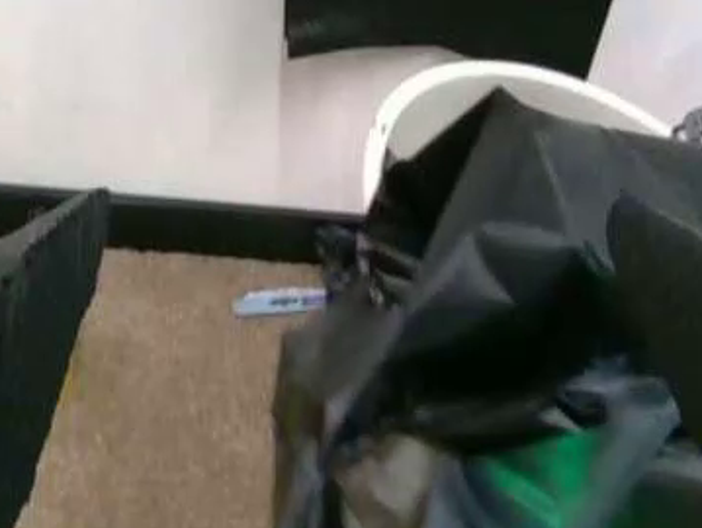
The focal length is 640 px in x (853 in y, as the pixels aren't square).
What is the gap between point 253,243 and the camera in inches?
26.90

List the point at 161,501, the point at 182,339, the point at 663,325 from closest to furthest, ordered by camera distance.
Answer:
the point at 663,325
the point at 161,501
the point at 182,339

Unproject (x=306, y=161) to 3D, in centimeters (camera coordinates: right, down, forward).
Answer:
(-4.6, -8.0, 65.8)

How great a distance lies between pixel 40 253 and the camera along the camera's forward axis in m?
0.10

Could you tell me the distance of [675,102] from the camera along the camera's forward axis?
713mm

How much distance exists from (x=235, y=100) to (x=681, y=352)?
1.779ft

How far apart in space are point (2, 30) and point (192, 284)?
0.25 metres

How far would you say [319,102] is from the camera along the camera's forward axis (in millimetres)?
627

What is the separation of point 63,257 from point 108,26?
0.50 meters

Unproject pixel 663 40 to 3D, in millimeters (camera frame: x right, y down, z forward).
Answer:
(324, -175, 669)

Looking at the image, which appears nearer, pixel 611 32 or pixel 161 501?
pixel 161 501

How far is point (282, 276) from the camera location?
687 mm

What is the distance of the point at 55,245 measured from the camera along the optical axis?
0.330 ft

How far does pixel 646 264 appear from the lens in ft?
0.39

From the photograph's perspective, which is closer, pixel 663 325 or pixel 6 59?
pixel 663 325

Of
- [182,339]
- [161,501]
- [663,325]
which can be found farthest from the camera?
[182,339]

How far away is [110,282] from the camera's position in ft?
2.05

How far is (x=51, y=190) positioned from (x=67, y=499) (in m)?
0.24

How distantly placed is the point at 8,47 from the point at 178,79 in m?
0.15

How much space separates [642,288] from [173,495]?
0.46 m

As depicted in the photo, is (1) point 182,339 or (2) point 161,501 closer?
(2) point 161,501

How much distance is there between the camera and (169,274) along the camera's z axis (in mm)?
649

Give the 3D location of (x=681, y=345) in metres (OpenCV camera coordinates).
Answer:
(0.054, 0.010, 0.109)
